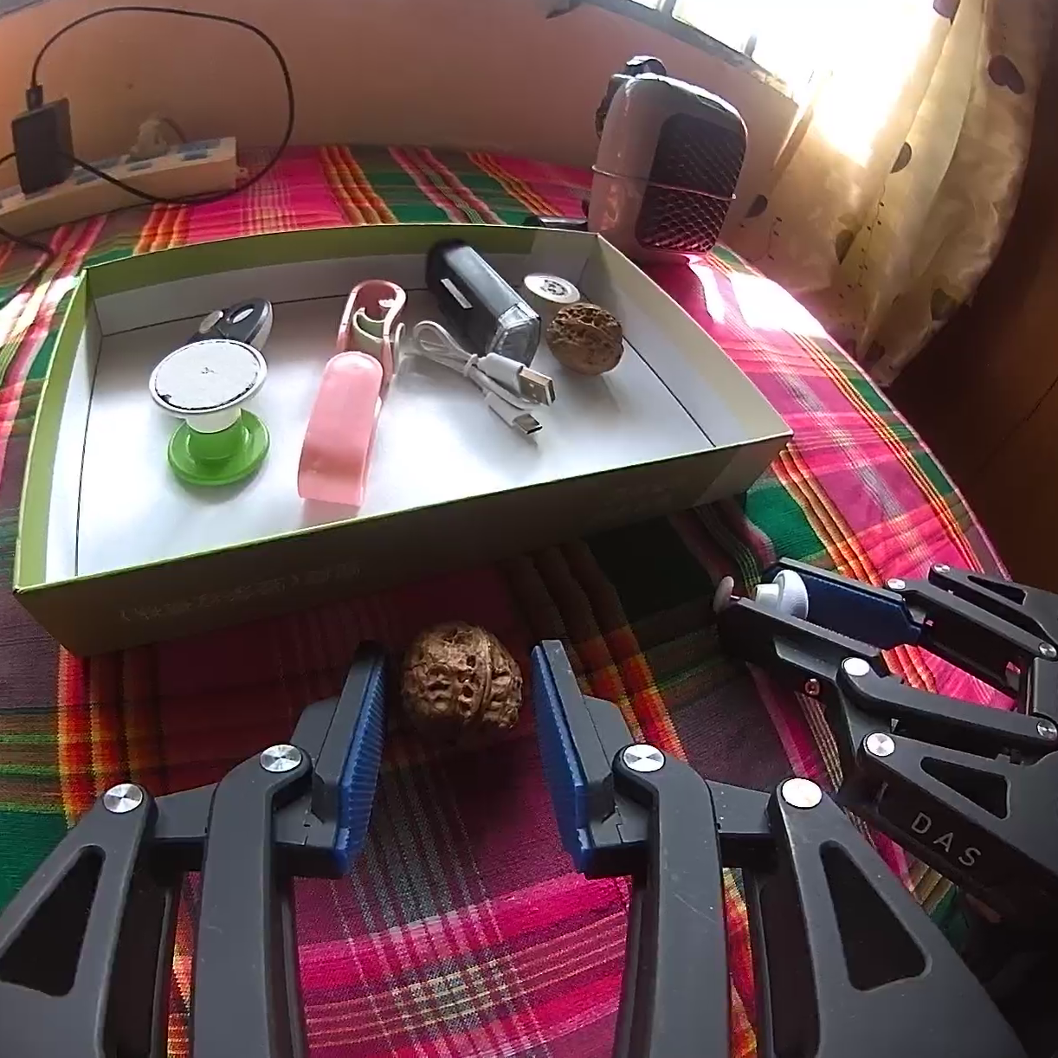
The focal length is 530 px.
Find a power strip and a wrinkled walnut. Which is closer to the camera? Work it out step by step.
Power strip: pixel (110, 196), depth ≈ 25.7 cm
Wrinkled walnut: pixel (461, 682), depth ≈ 10.6 cm
Depths: 10.6 < 25.7
Closer: wrinkled walnut
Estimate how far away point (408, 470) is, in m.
0.17
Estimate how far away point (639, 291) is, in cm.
22.4
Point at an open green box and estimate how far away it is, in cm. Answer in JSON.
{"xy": [373, 578], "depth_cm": 13.1}
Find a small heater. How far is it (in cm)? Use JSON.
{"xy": [672, 167], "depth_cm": 25.1}
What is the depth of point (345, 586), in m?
0.13
